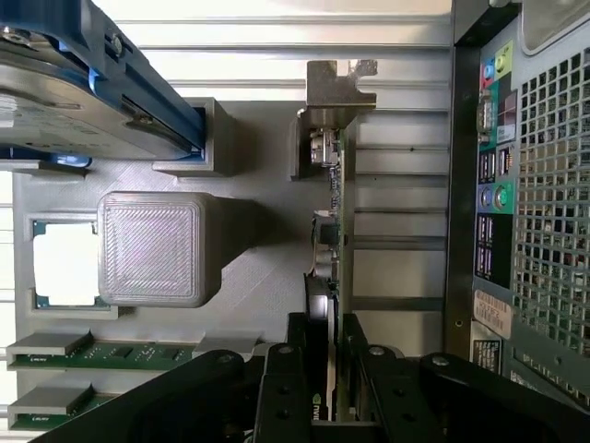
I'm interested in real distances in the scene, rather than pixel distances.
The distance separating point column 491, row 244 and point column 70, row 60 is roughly 0.200 metres.
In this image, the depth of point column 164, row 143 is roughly 0.168 metres.
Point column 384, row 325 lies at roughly 0.235 metres from the camera.
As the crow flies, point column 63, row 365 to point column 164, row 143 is 0.145 metres.
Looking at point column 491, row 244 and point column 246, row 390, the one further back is point column 491, row 244.
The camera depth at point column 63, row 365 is 0.207 metres.
